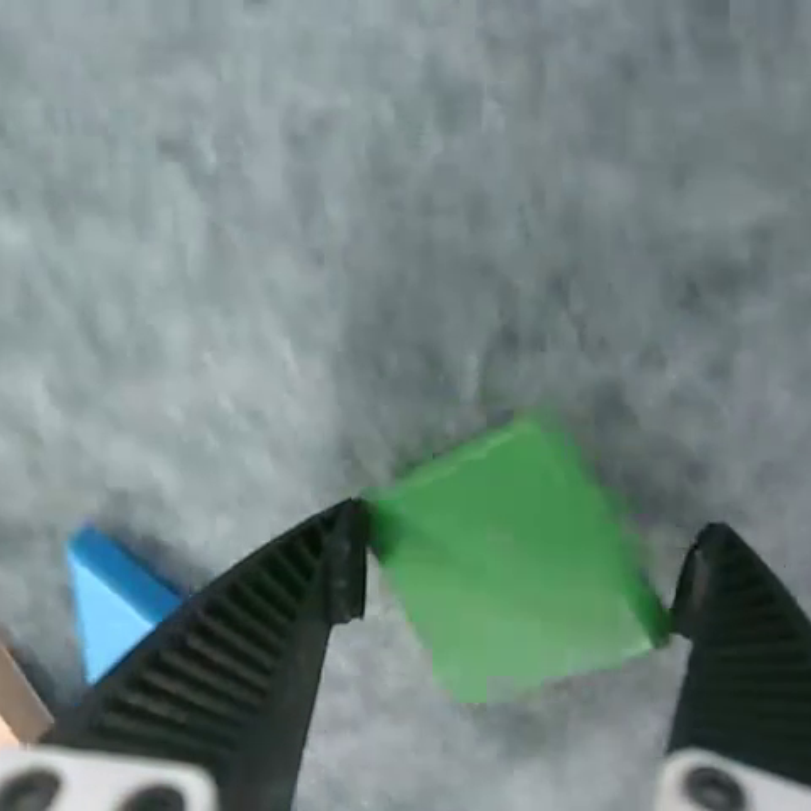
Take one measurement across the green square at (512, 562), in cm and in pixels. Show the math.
Real size: about 4.1 cm
Endpoints: (455, 450), (570, 673)
Size in the image = sqrt((570 - 455)^2 + (673 - 450)^2) = 251 px
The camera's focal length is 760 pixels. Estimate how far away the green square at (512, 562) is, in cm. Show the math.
Distance = focal length * real size / size in the image = 760 * 4.1 / 251 = 12.4 cm
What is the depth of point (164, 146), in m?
0.11
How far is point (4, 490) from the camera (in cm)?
12.8
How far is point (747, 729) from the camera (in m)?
0.08
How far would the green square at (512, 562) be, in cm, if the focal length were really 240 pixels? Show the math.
Distance = focal length * real size / size in the image = 240 * 4.1 / 251 = 3.9 cm
